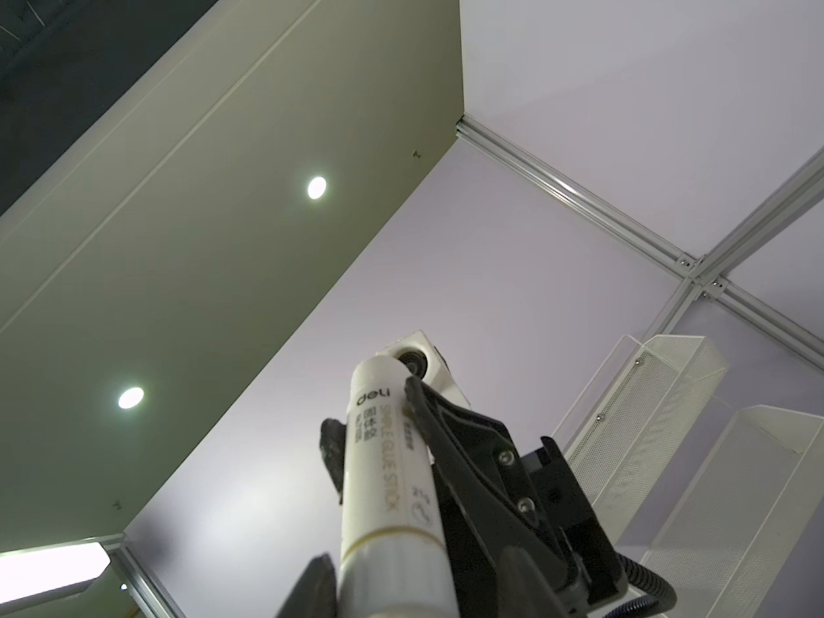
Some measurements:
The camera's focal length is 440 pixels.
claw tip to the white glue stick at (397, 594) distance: 1.3cm
